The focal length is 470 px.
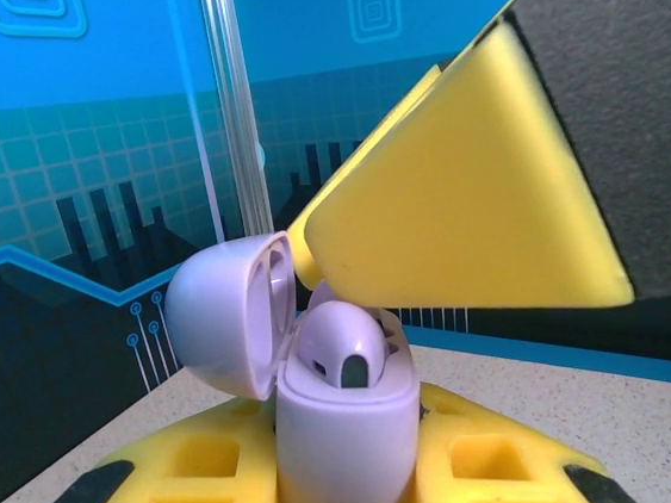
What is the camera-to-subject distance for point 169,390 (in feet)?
2.187

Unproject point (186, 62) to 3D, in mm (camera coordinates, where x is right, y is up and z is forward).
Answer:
(-227, 288, 702)

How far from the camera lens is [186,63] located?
2.303 ft

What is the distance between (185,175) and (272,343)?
0.690 meters

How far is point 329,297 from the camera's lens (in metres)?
0.079

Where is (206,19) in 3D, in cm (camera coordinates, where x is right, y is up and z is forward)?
(-20.1, 36.2, 71.6)

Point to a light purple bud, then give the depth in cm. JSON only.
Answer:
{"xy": [342, 346], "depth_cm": 6.0}

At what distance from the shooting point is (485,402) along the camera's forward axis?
55.4 centimetres

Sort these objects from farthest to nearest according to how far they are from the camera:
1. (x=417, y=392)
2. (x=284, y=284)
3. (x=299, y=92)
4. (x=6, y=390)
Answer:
(x=299, y=92)
(x=6, y=390)
(x=284, y=284)
(x=417, y=392)

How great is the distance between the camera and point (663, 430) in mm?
474

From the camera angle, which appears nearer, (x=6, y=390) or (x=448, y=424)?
(x=448, y=424)

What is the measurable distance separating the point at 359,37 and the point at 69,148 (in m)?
0.407

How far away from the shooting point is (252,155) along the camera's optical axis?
78.6 centimetres

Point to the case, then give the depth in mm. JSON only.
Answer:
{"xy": [346, 435], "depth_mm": 58}

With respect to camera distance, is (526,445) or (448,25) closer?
(526,445)

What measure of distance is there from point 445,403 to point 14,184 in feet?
1.894

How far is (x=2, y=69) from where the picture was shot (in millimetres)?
493

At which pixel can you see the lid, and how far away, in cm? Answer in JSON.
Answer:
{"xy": [227, 316], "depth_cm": 5.9}

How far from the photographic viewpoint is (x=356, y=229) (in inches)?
2.78

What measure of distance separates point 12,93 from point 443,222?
0.597 meters
